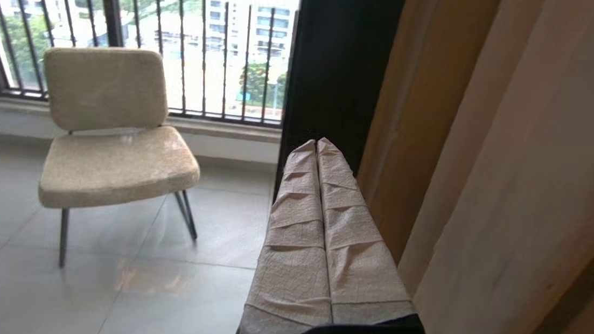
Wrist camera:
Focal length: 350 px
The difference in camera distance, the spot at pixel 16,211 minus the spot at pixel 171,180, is 0.22 m.
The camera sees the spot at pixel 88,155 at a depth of 1.42 m.
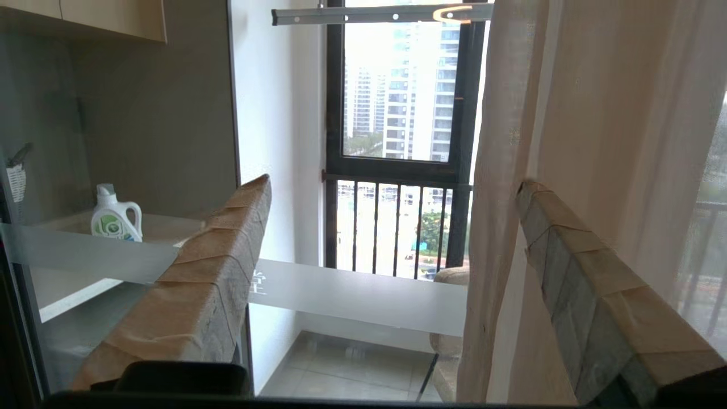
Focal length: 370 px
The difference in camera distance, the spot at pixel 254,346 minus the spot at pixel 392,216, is -0.40 m.
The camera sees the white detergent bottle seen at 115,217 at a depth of 1.18 m.
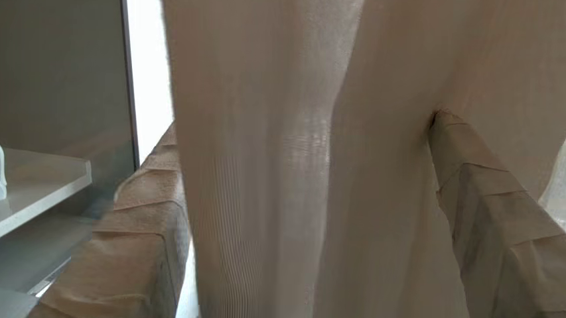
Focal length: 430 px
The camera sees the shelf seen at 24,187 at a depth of 1.18 m.
